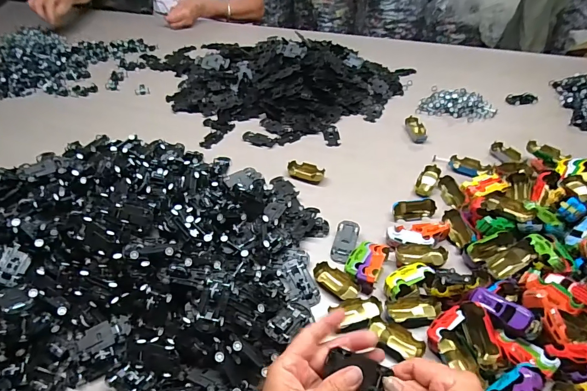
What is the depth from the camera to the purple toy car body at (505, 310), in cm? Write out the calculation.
Edge pixels: (468, 296), (540, 332)
Physical span parallel to the image plane ≈ 8.7 cm
Apparent span = √((540 - 468)² + (332 - 296)²) = 80 px
Focal length ≈ 370 px
Depth = focal length × physical span / apparent span = 370 × 8.7 / 80 = 40.2 cm
